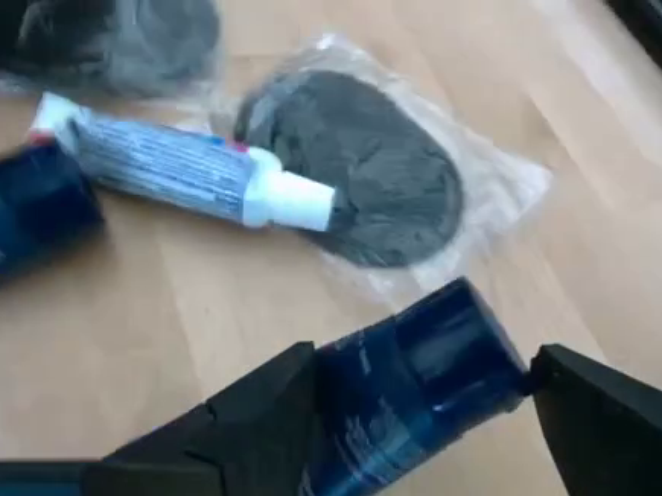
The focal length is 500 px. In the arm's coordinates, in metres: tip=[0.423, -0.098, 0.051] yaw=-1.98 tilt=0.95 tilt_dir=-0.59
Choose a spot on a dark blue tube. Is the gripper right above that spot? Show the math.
Dark blue tube: pixel (394, 387)
Where the gripper would land: (423, 362)
Gap right in the image ≈ -0.009 m
Gap up in the image ≈ -0.009 m
Image right, in the arm's axes = (cos(yaw), sin(yaw)) = (cos(-1.98), sin(-1.98)) = (-0.398, -0.917)
Image up, in the arm's axes = (-sin(yaw), cos(yaw)) = (0.917, -0.398)
Move = gap right × image right + gap up × image up = -0.009 × (-0.398, -0.917) + (-0.009) × (0.917, -0.398) = (-0.005, 0.012) m
Target = tip + move = (0.423, -0.098) + (-0.005, 0.012) = (0.418, -0.086) m
Length of the move = √((-0.005)² + 0.012²) = 0.013 m
Lined up (within 0.02 m)? 0.013 < 0.02, so yes
